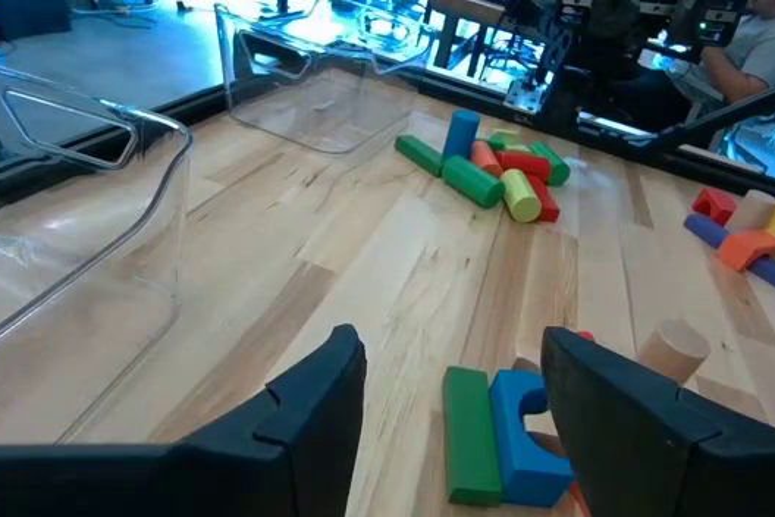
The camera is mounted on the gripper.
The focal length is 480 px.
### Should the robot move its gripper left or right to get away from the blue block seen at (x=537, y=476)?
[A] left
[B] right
A

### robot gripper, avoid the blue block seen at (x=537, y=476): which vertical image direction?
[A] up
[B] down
A

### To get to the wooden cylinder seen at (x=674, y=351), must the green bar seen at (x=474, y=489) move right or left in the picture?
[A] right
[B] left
A

